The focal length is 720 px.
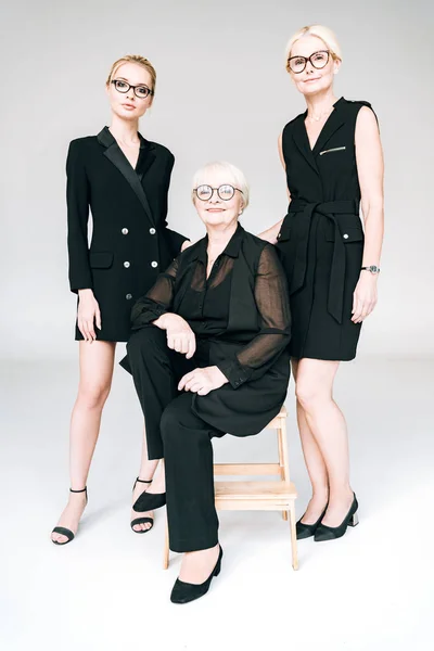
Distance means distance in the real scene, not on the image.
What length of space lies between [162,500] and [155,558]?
0.92 feet

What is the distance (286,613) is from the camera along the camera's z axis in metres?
2.33

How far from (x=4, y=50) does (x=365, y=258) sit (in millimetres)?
4463

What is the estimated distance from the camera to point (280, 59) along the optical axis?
5.95 m

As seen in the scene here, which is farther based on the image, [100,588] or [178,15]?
[178,15]

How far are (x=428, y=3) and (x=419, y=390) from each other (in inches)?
129

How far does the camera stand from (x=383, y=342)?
6207mm

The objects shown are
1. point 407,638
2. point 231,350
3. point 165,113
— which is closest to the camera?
point 407,638

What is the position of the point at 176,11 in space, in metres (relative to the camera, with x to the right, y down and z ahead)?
(-0.34, -2.61, 6.01)

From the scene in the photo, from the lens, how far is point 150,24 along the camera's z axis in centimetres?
597

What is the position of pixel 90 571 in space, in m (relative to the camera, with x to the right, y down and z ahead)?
(-0.46, 0.89, 2.62)

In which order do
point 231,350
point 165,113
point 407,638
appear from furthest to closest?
point 165,113 → point 231,350 → point 407,638

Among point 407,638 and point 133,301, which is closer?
point 407,638

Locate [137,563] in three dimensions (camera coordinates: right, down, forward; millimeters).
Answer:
(-295, 881, 2674)

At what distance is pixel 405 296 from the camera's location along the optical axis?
6.26 metres

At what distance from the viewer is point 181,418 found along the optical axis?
2.38 meters

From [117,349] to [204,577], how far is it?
389cm

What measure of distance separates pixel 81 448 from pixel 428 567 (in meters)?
1.43

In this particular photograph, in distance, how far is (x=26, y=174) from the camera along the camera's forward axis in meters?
6.05

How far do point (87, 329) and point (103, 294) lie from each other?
15 centimetres

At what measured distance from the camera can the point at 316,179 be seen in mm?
2766

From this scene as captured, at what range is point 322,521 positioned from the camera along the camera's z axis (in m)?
2.89

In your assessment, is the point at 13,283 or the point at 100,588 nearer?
the point at 100,588
